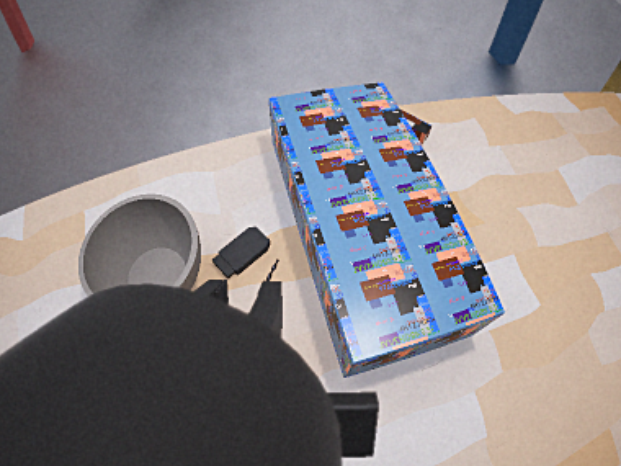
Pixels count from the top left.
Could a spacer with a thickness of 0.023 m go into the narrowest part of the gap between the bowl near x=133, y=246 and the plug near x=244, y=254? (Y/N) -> N
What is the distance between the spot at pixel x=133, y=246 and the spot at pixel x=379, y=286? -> 0.214 m
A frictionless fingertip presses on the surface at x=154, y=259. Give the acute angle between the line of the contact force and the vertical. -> 1°
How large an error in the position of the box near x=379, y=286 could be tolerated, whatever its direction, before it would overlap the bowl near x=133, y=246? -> 0.079 m
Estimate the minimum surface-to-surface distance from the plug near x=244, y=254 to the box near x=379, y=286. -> 0.027 m
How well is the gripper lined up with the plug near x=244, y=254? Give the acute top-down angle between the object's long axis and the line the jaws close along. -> 45°
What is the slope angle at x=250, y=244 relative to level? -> 1°
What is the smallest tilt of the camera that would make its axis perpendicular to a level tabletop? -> 30°
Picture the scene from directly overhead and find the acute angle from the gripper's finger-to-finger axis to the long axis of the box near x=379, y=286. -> 74°
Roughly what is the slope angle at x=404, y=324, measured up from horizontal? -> 0°
